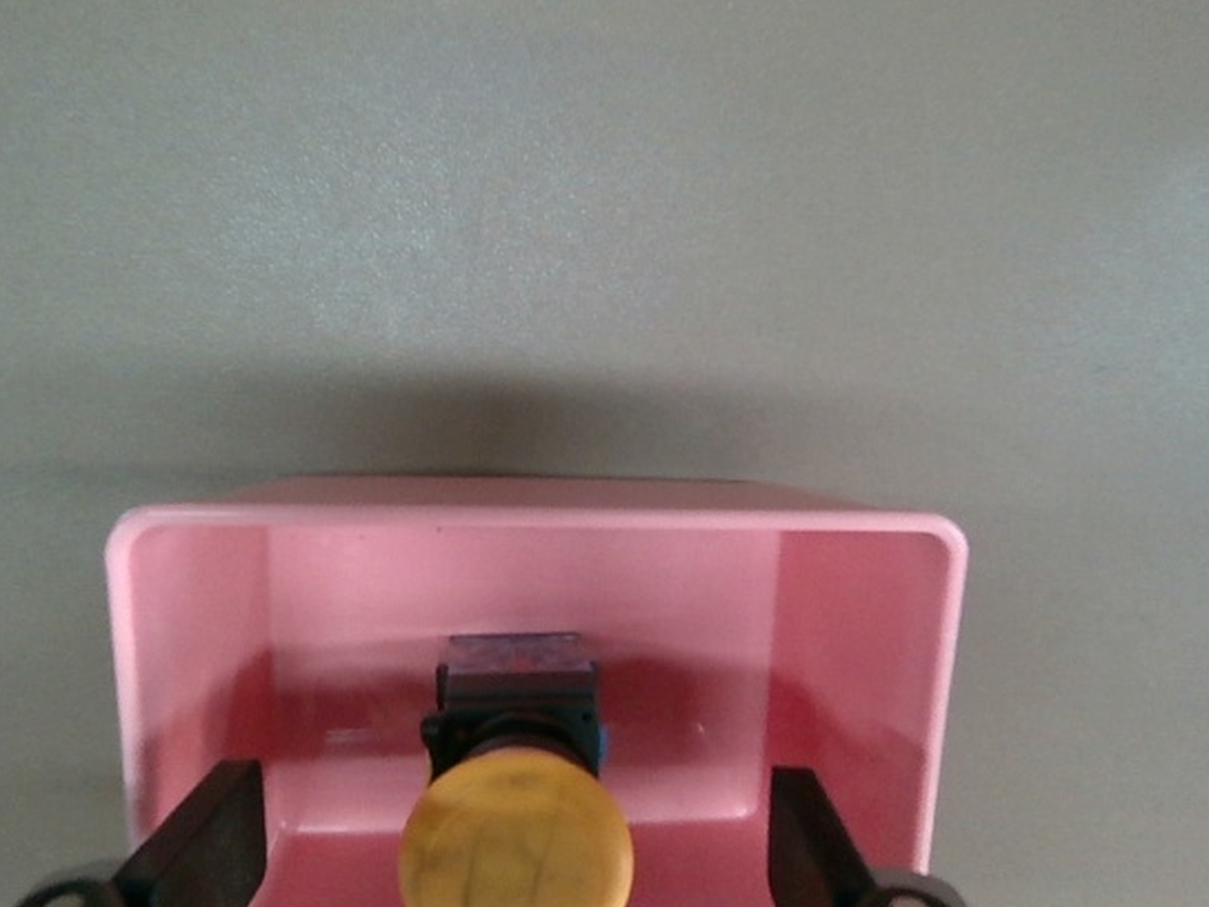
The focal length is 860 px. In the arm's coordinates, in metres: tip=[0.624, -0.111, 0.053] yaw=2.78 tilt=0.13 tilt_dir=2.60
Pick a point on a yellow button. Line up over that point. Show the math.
Yellow button: at (518, 854)
Going straight down, the gripper lands at: (524, 787)
Offset right in the image ≈ -0.003 m
Offset up in the image ≈ 0.002 m
Image right, in the arm's axes = (cos(yaw), sin(yaw)) = (cos(2.78), sin(2.78)) = (-0.935, 0.354)
Image up, in the arm's axes = (-sin(yaw), cos(yaw)) = (-0.354, -0.935)
Move = offset right * image right + offset up * image up = -0.003 * (-0.935, 0.354) + 0.002 * (-0.354, -0.935) = (0.002, -0.003) m
Goal = tip + move = (0.624, -0.111) + (0.002, -0.003) = (0.626, -0.114) m
Distance to move = sqrt(0.002^2 + (-0.003)^2) = 0.004 m
Already lined up (within 0.02 m)? 0.004 < 0.02, so yes
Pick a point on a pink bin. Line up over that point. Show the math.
Pink bin: at (765, 625)
Going straight down, the gripper lands at: (524, 787)
Offset right in the image ≈ 0.068 m
Offset up in the image ≈ 0.011 m
Image right, in the arm's axes = (cos(yaw), sin(yaw)) = (cos(2.78), sin(2.78)) = (-0.935, 0.354)
Image up, in the arm's axes = (-sin(yaw), cos(yaw)) = (-0.354, -0.935)
Move = offset right * image right + offset up * image up = 0.068 * (-0.935, 0.354) + 0.011 * (-0.354, -0.935) = (-0.067, 0.014) m
Goal = tip + move = (0.624, -0.111) + (-0.067, 0.014) = (0.557, -0.097) m
Distance to move = sqrt((-0.067)^2 + 0.014^2) = 0.068 m
Already lined up (within 0.02 m)? 0.068 >= 0.02, so no
